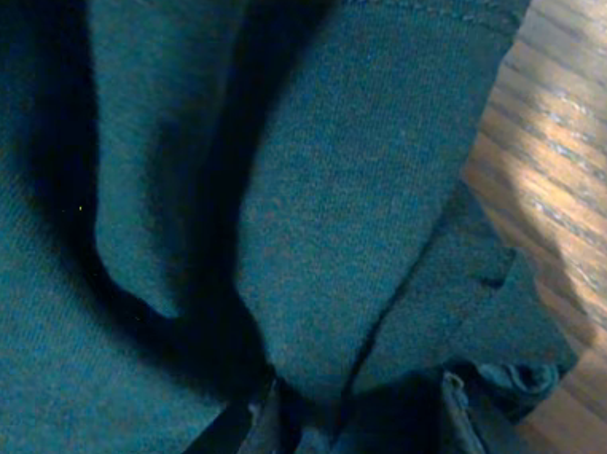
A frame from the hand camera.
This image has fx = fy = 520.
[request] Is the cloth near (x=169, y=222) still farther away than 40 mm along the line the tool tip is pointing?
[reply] no
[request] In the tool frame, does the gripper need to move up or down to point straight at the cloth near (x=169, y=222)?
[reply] In the gripper's own frame, the vertical direction toward the cloth near (x=169, y=222) is up.
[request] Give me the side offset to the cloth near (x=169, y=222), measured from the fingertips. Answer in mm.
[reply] Roughly 37 mm to the left for the cloth near (x=169, y=222).
